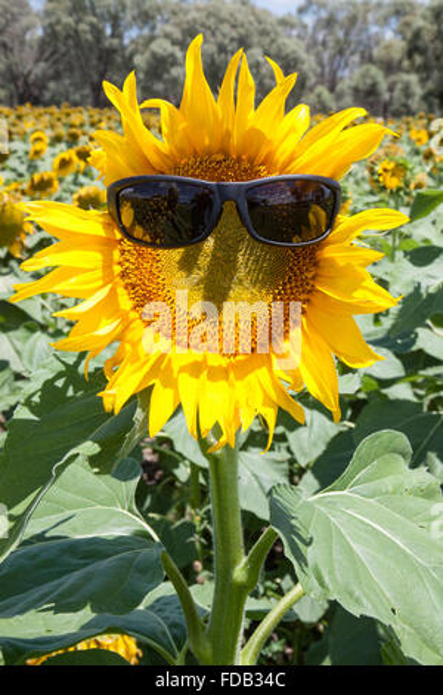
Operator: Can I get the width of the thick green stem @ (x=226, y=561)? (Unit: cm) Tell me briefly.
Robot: The thick green stem @ (x=226, y=561) measures 1.9 centimetres across.
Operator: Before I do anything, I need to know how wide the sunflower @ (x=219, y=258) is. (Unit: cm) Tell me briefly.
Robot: For the sunflower @ (x=219, y=258), the width is 24.1 centimetres.
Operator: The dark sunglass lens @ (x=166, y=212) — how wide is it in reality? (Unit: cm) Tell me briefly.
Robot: The real width of the dark sunglass lens @ (x=166, y=212) is roughly 5.7 centimetres.
